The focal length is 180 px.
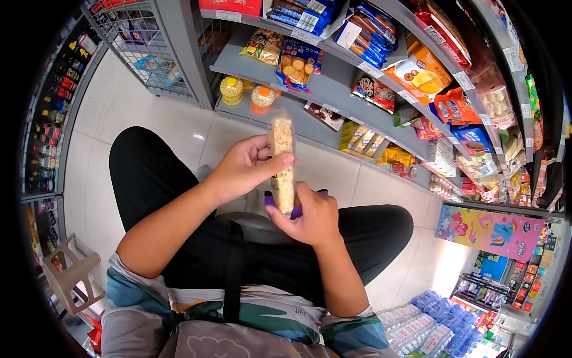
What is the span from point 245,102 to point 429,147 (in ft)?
2.78

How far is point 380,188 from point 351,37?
37.56 inches

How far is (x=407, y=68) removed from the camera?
273 mm

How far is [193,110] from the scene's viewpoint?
0.69 meters

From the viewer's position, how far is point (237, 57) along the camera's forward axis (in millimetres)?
425

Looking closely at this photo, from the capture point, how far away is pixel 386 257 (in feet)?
1.29

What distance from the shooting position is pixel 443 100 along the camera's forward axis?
0.31 metres

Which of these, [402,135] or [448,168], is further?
[448,168]

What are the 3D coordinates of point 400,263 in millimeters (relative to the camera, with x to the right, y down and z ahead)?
(787, 654, 1151)

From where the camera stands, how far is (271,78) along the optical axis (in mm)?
458

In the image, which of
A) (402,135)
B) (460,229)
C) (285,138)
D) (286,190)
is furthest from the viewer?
(460,229)

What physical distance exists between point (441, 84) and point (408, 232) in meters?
0.38

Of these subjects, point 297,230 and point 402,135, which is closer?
point 297,230

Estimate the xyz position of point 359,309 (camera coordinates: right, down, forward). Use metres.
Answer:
(0.129, 0.282, 0.306)

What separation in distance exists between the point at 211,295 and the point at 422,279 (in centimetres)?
205.3

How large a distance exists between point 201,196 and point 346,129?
2.318 feet

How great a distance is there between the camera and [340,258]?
31.9 centimetres

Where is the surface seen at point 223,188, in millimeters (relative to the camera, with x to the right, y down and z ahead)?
(-104, 12, 237)

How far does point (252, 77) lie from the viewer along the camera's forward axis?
446 millimetres

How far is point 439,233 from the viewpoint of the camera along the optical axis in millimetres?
1304

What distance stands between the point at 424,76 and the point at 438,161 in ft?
1.79

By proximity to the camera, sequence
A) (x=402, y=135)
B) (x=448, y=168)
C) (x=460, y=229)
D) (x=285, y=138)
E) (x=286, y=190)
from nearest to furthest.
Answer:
(x=285, y=138), (x=286, y=190), (x=402, y=135), (x=448, y=168), (x=460, y=229)

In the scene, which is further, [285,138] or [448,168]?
[448,168]
